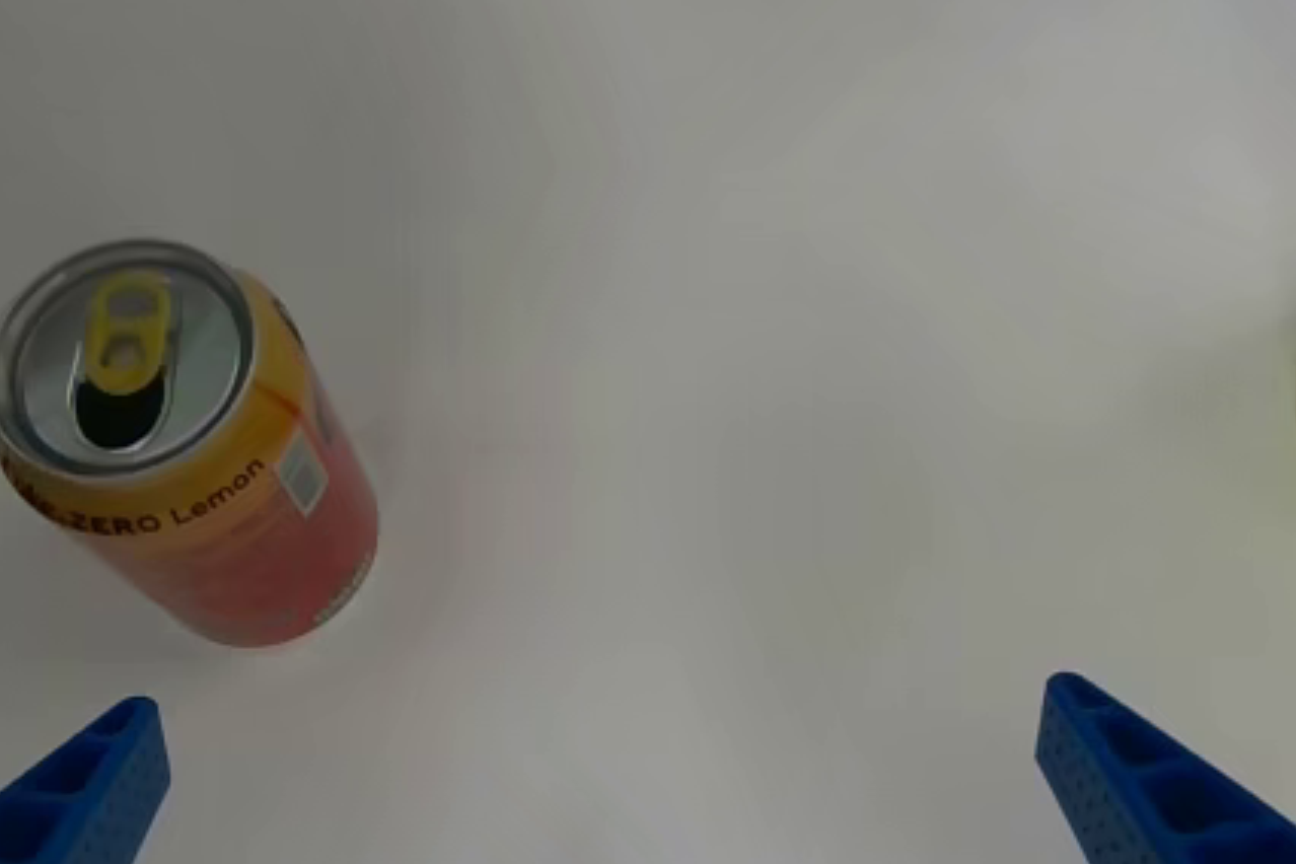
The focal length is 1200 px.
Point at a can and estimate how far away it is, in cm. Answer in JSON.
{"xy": [181, 448], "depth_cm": 23.2}
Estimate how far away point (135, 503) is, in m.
0.233
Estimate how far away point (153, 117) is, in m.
0.411
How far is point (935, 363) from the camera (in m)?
0.380
